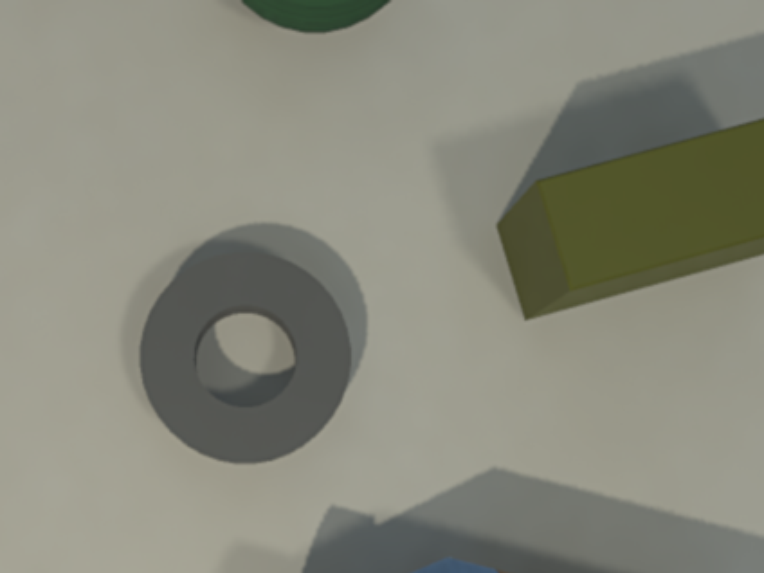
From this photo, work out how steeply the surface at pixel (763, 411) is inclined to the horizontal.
0 deg
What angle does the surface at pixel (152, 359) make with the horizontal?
0 deg
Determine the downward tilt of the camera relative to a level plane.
80 deg
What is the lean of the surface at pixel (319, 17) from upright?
9 deg
